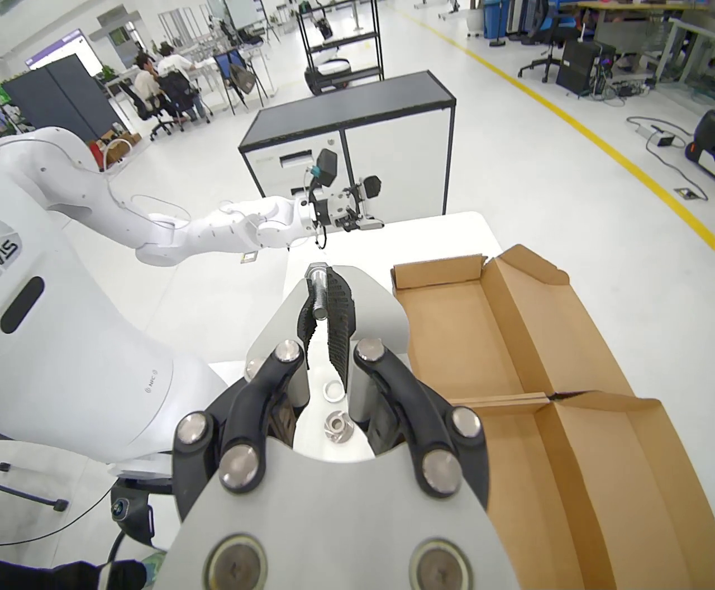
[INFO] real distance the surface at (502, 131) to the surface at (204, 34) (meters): 5.33
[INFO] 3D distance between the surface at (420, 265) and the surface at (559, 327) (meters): 0.32
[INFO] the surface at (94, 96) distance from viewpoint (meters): 3.34
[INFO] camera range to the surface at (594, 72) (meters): 2.31
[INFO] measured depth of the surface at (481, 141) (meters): 2.25
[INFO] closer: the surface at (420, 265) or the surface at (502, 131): surface at (420, 265)
